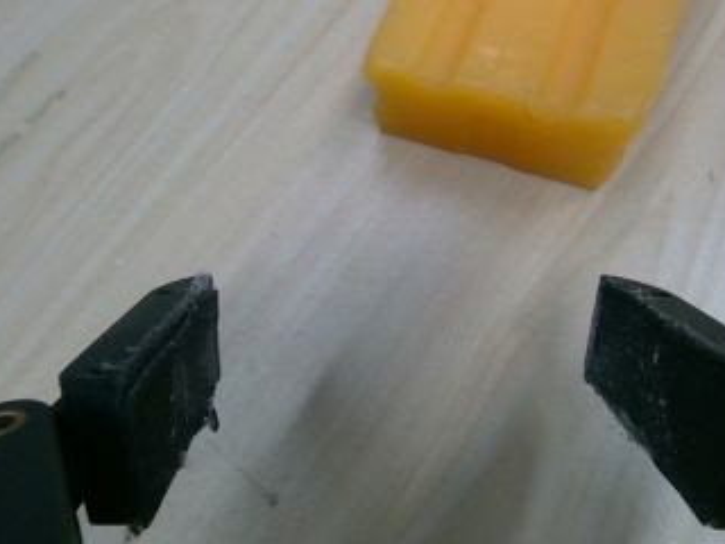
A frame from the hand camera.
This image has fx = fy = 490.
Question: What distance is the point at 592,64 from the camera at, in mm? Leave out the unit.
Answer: 117

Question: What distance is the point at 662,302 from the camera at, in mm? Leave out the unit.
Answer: 81

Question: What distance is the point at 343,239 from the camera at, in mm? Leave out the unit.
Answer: 145

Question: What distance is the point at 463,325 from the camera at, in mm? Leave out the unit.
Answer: 131

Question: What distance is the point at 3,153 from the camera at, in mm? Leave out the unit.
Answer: 176

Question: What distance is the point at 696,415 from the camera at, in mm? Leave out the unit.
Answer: 71

